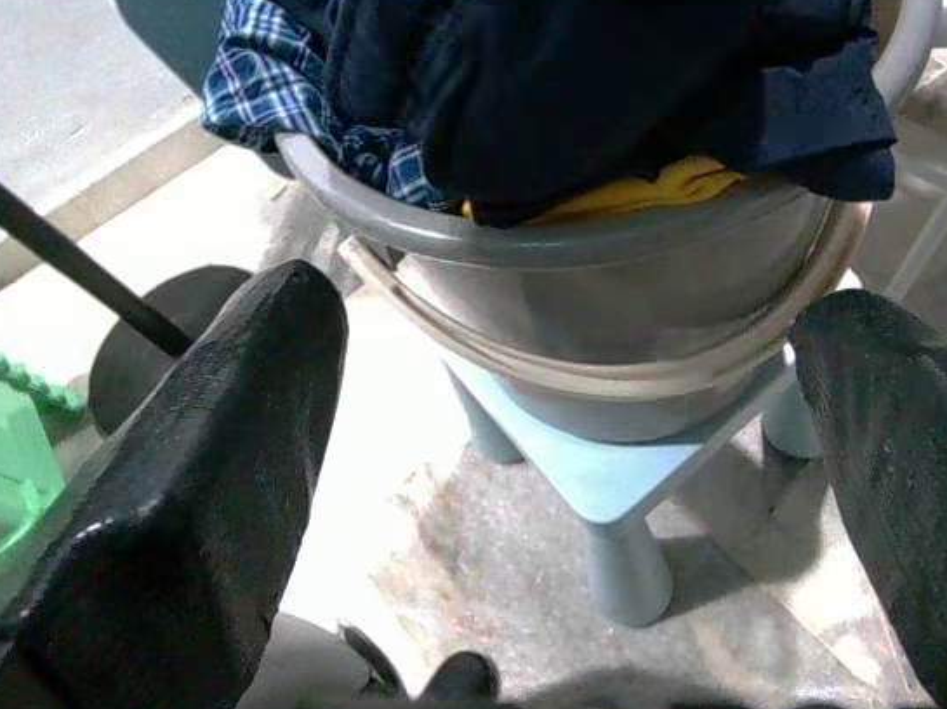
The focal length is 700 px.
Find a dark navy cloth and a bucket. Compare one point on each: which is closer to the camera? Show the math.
Dark navy cloth: pixel (619, 42), depth ≈ 19.7 cm
Bucket: pixel (666, 337), depth ≈ 33.7 cm
Depths: 19.7 < 33.7
Answer: dark navy cloth
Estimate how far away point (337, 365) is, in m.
0.099
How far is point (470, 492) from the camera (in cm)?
82.7
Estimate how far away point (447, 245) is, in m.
0.270
